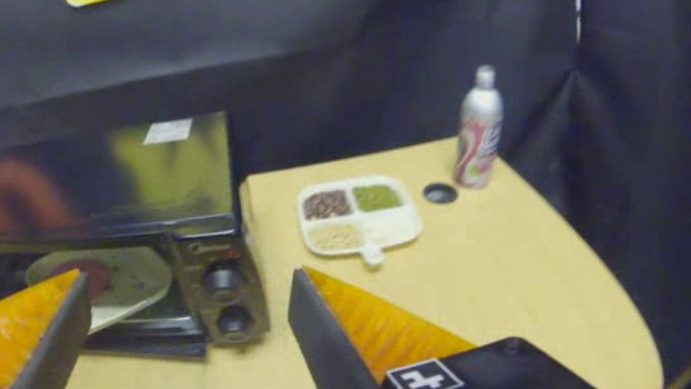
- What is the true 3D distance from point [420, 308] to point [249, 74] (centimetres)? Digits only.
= 50.0
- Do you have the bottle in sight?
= Yes
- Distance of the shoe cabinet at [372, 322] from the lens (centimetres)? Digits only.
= No shoe cabinet visible
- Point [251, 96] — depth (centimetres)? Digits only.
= 68.0
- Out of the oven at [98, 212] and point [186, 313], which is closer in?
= oven at [98, 212]
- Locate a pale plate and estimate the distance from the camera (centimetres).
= [119, 281], 40.5 centimeters
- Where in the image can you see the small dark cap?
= [440, 193]
